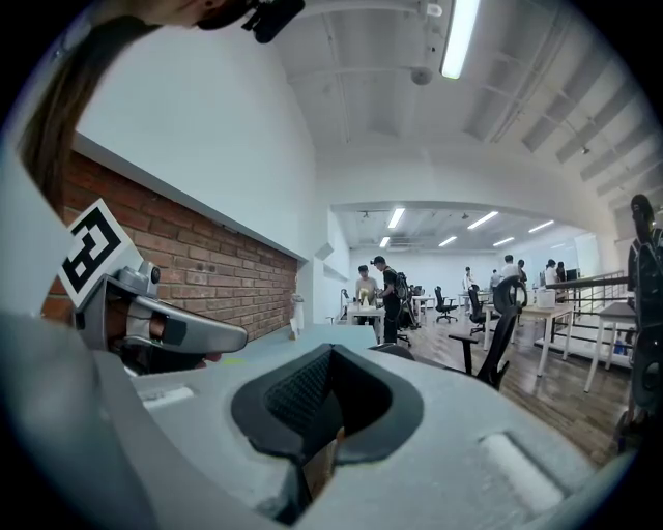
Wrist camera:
**Tell me the distance from the camera to point (419, 172). Use meters. A rough figure will do. Answer in JSON.**
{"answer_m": 1.7}

**What's the z-distance of point (356, 160) from the camera? Use meters. A rough figure will do. Answer in JSON.**
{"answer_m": 1.8}

**Distance of point (324, 156) from the lens? Use meters. A rough figure will do. Answer in JSON.**
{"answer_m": 1.9}

**Is point (372, 285) at less than 6.7 meters from the camera? Answer in JSON.**
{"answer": true}

